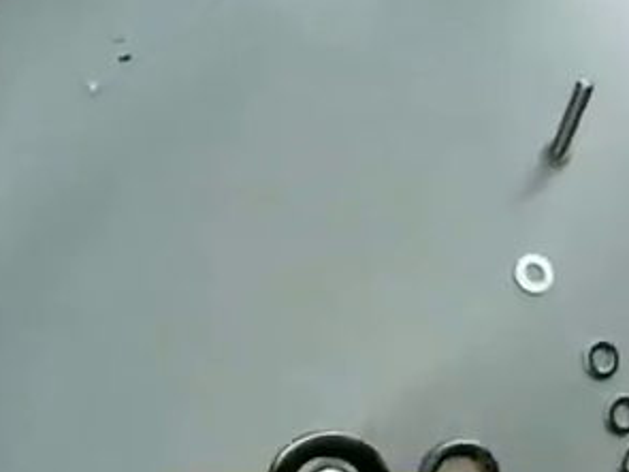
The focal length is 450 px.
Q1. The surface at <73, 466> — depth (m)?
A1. 0.202 meters.

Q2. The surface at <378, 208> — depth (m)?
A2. 0.239 meters.

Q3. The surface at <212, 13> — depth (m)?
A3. 0.355 meters.

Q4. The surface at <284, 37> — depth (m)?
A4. 0.320 meters.

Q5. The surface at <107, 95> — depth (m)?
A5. 0.332 meters.

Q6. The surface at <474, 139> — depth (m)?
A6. 0.250 meters.

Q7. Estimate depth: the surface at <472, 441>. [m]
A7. 0.174 meters.

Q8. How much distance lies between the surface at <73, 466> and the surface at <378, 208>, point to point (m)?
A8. 0.223 meters.

